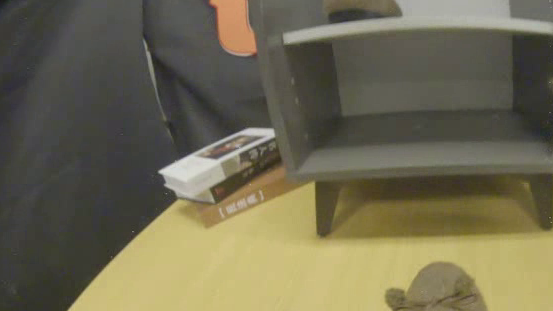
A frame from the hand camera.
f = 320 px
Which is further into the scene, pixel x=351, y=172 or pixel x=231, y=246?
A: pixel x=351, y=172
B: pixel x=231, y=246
B
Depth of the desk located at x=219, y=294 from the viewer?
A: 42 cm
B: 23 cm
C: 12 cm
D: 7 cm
A
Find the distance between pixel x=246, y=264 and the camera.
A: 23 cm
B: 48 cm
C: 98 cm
B
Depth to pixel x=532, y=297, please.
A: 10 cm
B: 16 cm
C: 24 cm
C
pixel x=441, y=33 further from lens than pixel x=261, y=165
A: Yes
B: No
B
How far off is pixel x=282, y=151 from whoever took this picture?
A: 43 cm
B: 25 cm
A
